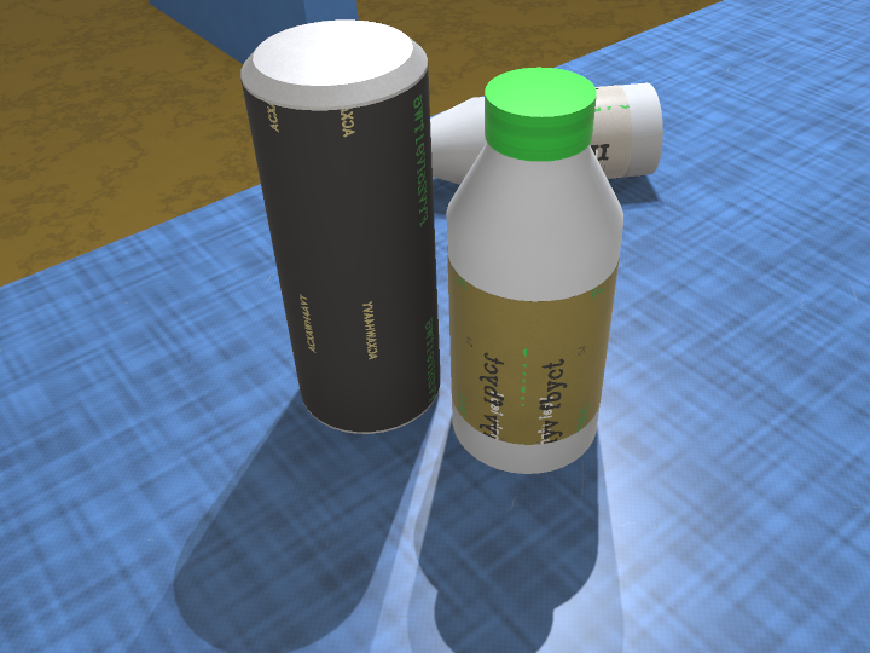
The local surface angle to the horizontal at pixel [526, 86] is 0 deg.
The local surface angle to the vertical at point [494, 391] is 0 deg.
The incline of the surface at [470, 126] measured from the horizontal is 41 deg.
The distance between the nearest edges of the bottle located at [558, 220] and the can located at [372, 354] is 0.6 centimetres.
